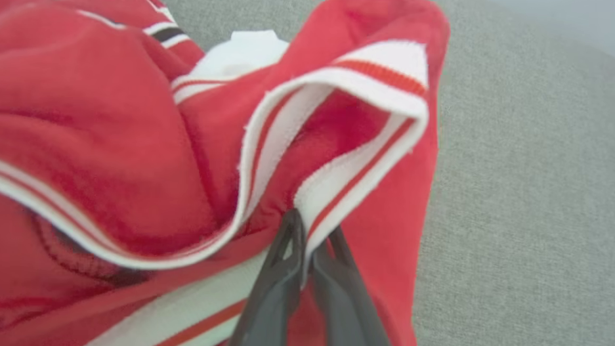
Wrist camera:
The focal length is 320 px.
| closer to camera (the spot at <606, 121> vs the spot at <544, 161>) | spot at <544, 161> |
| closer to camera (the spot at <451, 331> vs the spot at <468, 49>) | spot at <451, 331> |
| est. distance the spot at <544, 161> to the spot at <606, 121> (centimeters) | 10 |
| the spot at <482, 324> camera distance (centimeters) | 17 |
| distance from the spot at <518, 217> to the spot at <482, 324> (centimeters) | 7 |
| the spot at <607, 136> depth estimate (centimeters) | 26 |
